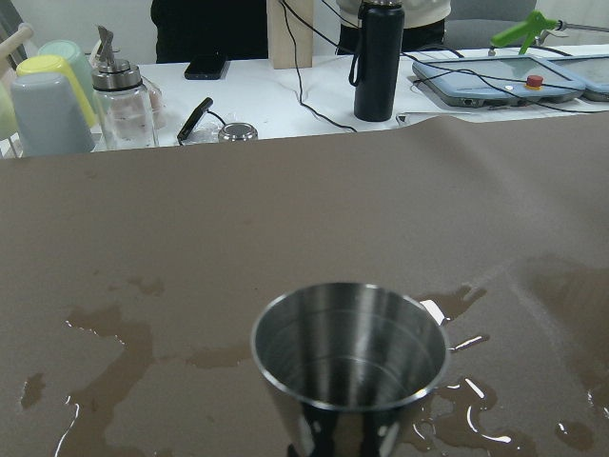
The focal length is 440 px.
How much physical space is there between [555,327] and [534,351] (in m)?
0.03

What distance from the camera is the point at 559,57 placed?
1049 millimetres

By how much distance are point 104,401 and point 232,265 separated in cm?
12.2

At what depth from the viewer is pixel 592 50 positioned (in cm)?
119.3

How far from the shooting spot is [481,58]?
1.01 meters

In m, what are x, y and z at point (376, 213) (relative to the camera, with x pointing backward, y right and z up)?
(-0.377, 0.061, 0.015)

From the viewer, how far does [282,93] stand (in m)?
0.90

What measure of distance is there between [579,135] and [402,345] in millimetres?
458

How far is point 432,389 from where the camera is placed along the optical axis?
0.15 meters

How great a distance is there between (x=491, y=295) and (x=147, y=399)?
0.733ft

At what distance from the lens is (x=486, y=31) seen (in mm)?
2072

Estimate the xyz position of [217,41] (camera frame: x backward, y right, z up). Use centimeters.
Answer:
(-121.6, -24.1, 52.2)

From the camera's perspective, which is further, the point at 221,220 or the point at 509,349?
the point at 221,220

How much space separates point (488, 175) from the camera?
1.413 ft

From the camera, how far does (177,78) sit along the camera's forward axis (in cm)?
96.6

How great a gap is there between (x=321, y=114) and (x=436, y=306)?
0.59 m

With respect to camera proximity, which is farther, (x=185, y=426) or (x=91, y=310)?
(x=91, y=310)

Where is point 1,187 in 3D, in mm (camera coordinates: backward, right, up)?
(-401, -276, 40)

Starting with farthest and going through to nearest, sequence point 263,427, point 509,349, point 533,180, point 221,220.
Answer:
1. point 533,180
2. point 221,220
3. point 509,349
4. point 263,427

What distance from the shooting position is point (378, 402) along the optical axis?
0.621 ft

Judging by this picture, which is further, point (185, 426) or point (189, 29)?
point (189, 29)

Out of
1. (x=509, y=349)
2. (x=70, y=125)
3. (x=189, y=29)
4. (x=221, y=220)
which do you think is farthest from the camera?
(x=189, y=29)

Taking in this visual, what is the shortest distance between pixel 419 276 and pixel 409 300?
0.449 ft
